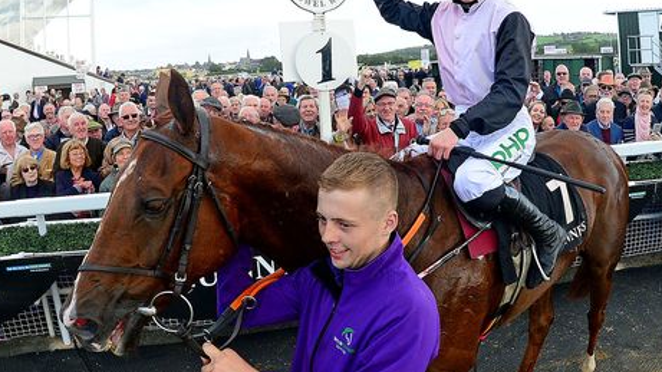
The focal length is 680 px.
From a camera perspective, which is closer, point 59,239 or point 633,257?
point 59,239

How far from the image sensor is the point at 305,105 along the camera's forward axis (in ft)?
24.7

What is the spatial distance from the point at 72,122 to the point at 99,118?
3879 millimetres

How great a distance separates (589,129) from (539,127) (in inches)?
20.2

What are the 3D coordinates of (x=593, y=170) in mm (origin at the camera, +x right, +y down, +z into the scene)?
(1639, -103, 4317)

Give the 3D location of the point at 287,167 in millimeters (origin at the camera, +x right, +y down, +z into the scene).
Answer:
(-155, -68, 2442)

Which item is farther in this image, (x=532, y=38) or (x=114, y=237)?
(x=532, y=38)

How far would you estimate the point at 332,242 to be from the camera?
1644 mm

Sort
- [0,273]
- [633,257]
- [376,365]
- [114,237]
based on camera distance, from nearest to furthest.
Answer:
[376,365], [114,237], [0,273], [633,257]

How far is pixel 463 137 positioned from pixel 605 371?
2933 mm

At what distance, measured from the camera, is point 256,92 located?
19.3m

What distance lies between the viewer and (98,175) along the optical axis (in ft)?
20.3

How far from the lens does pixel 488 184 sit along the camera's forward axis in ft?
9.36

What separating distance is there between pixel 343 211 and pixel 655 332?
14.9ft

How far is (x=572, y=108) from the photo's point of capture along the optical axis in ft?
22.5

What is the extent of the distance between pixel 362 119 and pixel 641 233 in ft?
9.55

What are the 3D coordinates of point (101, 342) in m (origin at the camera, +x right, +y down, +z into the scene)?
(-0.70, 0.47, 2.08)

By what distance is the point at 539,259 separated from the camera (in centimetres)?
324

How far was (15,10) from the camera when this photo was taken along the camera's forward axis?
29793mm

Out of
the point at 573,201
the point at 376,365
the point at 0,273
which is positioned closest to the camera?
the point at 376,365

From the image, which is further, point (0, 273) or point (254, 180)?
point (0, 273)

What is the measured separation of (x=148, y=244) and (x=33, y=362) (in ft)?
11.0

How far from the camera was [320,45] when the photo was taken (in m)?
5.17
